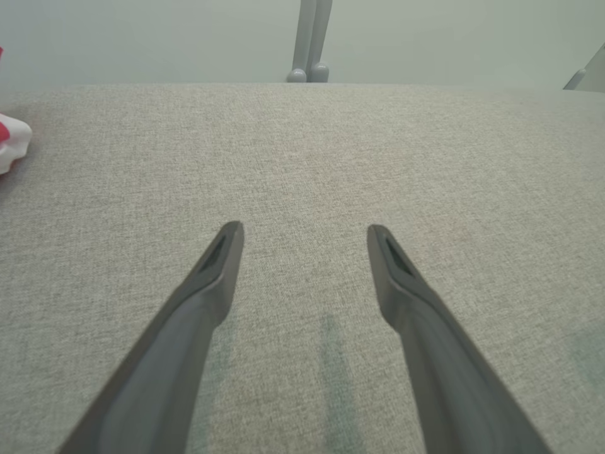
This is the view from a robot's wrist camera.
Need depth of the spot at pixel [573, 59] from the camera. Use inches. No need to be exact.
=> Approximately 33 in.
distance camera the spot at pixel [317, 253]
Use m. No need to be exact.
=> Approximately 0.17 m.
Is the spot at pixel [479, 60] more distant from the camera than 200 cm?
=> No.
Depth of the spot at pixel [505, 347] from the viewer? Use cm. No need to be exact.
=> Approximately 15 cm.
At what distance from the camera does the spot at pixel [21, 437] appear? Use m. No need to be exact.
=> Approximately 0.10 m.
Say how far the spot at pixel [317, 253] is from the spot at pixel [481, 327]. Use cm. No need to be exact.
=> Approximately 9 cm.
